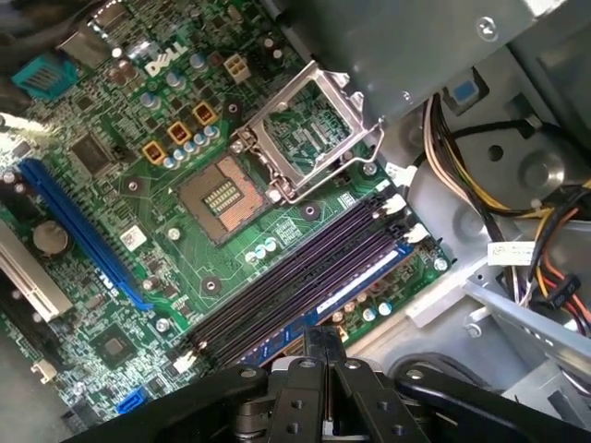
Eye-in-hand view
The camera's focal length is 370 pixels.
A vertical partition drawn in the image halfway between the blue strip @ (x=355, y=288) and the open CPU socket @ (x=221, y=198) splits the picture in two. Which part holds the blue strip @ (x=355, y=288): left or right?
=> Right.
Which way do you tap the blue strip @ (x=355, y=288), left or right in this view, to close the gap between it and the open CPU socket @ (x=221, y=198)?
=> Left.
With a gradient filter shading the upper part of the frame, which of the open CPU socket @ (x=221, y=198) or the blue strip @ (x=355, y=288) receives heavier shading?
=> The open CPU socket.
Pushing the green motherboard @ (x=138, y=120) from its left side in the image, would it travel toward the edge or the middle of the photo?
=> The middle.
